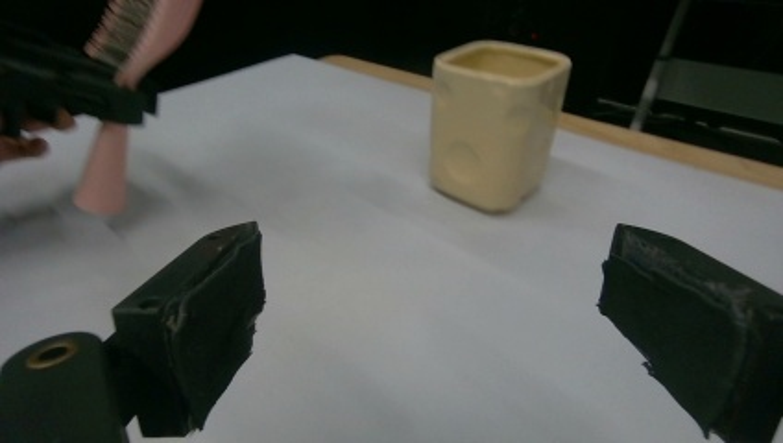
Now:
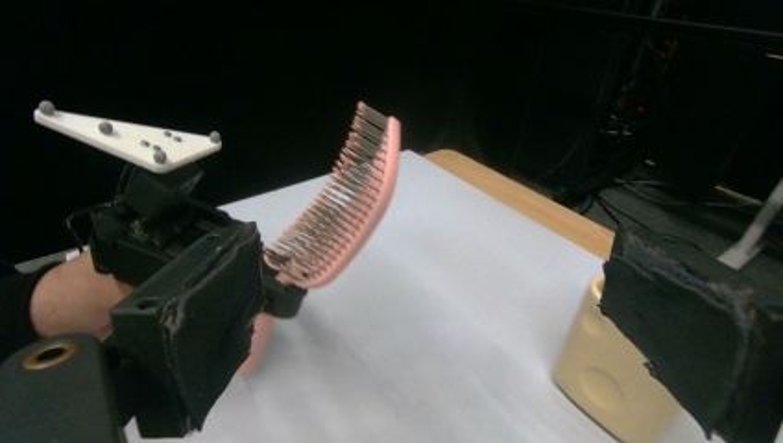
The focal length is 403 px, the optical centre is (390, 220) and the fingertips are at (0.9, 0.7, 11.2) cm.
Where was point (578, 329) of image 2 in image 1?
[435, 111]
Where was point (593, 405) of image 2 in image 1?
[460, 185]
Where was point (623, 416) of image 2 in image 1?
[482, 179]
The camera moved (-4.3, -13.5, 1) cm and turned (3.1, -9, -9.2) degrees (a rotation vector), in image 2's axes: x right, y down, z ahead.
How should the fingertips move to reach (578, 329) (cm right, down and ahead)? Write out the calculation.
In image 1: (435, 111)
Lens distortion: small
Without the rotation = (435, 111) rotated by (-3.1, 9, 9.2) degrees = (515, 145)
Disparity in y = 145 - 329 = -184 px
Pixels from centre = 145 - 220 = -75 px
Depth = (focal length * move down - pixels from centre * move ahead) / disparity = (403 * (-13.5) - (-75) * 1) / (-184) = (-5440.5 - (-75)) / (-184) = -5365.5 / (-184) = 29.2 cm
Right of the camera = (x - centre x) * depth / focal length = (578 - 390) * 29.2 / 403 = 13.6 cm
Down from the camera = (y - centre y) * depth / focal length = (329 - 220) * 29.2 / 403 = 7.9 cm
From the fingertips = (right, down, depth) - fingertips = (13.6, 7.9, 29.2) - (0.9, 0.7, 11.2) = (12.7, 7.2, 18.0) cm
Between the fingers? no
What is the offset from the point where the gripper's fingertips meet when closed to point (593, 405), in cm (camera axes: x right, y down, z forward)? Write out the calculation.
In image 1: (460, 185)
Lens distortion: small
Without the rotation = (460, 185) rotated by (-3.1, 9, 9.2) degrees = (530, 223)
Disparity in y = 223 - 405 = -182 px
Pixels from centre = 223 - 220 = 3 px
Depth = (focal length * move down - pixels from centre * move ahead) / disparity = (403 * (-13.5) - 3 * 1) / (-182) = (-5440.5 - 3) / (-182) = -5443.5 / (-182) = 29.9 cm
Right of the camera ≈ 15.2 cm
Down from the camera ≈ 13.8 cm
From the fingertips = (right, down, depth) - fingertips = (15.2, 13.8, 29.9) - (0.9, 0.7, 11.2) = (14.3, 13.1, 18.7) cm
Between the fingers? no
